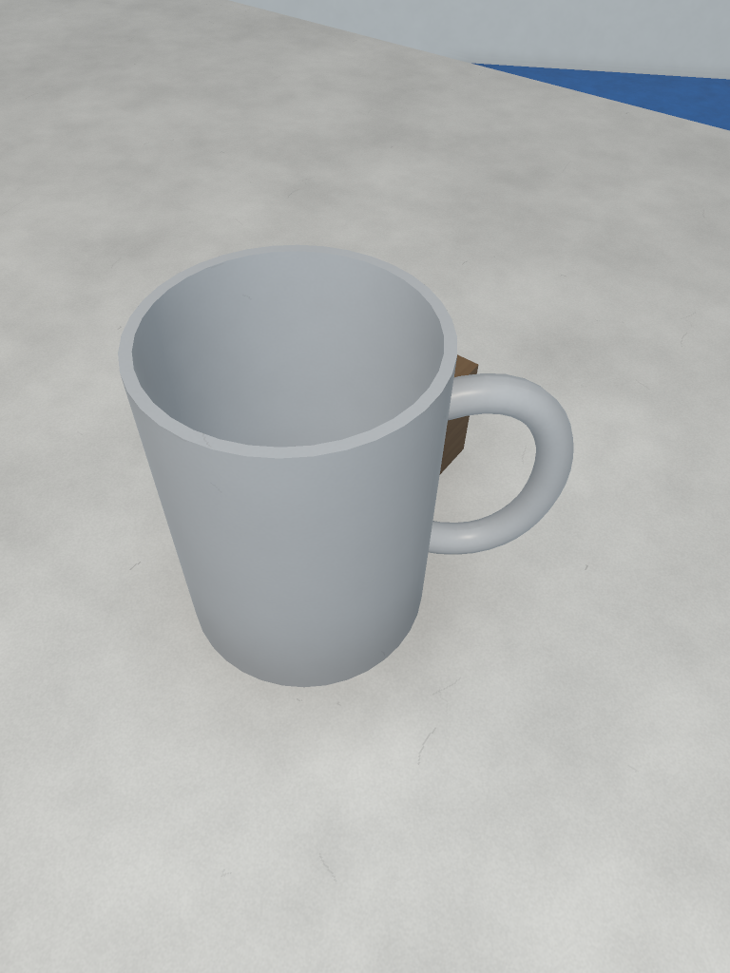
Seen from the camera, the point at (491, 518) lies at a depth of 0.22 m.
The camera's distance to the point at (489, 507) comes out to 0.26 m.
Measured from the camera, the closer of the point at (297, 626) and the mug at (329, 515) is the mug at (329, 515).
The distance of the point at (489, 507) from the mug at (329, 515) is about 0.12 m.
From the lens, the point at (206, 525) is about 0.16 m away.
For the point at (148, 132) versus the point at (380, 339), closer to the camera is the point at (380, 339).
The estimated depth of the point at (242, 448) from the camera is 0.14 m.
